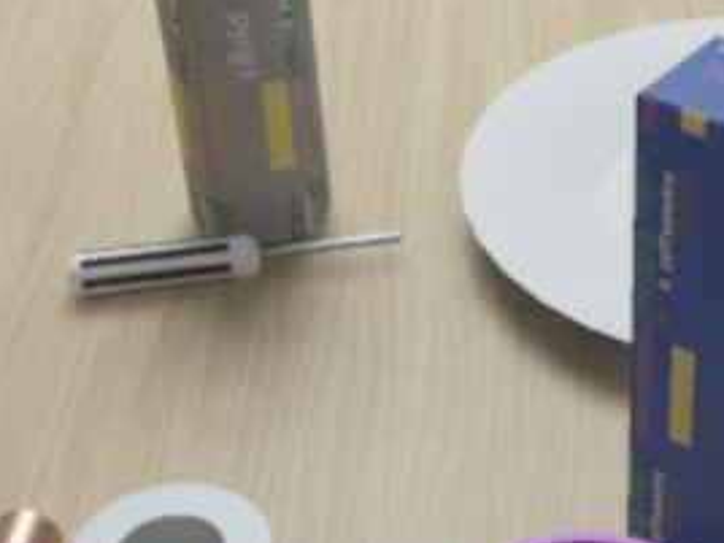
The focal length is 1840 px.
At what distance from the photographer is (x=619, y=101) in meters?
0.753

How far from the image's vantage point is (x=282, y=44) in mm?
656

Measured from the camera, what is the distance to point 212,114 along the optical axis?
0.668 metres

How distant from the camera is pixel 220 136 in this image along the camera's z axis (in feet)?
2.207

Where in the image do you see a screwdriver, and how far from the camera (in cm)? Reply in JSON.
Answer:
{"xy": [187, 263], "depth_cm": 67.9}

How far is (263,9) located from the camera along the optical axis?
2.115 ft
